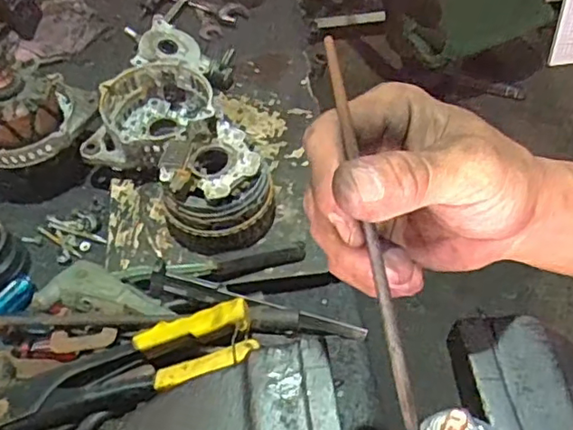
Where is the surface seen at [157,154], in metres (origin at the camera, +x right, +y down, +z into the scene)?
(-0.154, -0.073, 0.710)

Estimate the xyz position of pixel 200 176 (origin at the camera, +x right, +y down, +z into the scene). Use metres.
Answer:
(-0.091, -0.040, 0.625)

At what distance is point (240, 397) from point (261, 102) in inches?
22.16

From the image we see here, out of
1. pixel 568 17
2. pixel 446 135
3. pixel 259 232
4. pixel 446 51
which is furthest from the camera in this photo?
pixel 568 17

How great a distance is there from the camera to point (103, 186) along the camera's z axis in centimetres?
78.3

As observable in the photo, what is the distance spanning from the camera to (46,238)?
0.72 metres

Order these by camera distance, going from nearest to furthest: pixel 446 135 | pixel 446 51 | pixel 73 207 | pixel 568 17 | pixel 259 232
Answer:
pixel 446 135, pixel 259 232, pixel 73 207, pixel 446 51, pixel 568 17

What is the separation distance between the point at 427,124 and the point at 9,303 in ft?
1.75

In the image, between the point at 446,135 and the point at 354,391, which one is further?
the point at 354,391

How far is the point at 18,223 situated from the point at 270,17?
20.96 inches

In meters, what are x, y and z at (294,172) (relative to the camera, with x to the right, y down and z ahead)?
(0.010, -0.054, 0.746)

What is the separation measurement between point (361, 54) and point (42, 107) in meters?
1.83

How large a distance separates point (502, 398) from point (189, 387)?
170mm

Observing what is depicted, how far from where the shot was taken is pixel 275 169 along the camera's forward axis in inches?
29.42

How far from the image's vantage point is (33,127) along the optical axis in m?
0.69

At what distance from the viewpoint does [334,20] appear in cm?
231.1

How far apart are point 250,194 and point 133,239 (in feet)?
0.51

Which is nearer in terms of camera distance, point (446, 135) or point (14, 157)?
point (446, 135)

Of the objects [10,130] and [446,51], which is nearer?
[10,130]

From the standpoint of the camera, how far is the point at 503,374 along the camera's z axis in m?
0.32

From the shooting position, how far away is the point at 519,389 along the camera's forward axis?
0.31 meters

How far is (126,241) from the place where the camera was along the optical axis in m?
0.68

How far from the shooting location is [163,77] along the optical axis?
0.77 m
